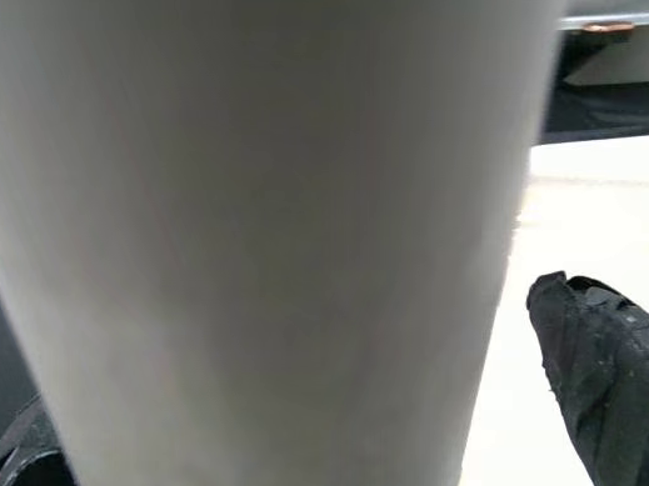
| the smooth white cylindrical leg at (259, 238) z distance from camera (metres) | 0.047 |
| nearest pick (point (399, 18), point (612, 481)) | point (399, 18) |
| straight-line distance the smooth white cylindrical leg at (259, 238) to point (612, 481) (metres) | 0.065 |
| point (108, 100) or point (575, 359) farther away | point (575, 359) |
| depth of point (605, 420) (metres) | 0.074 |
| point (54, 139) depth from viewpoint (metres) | 0.053 |
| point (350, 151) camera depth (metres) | 0.050 |
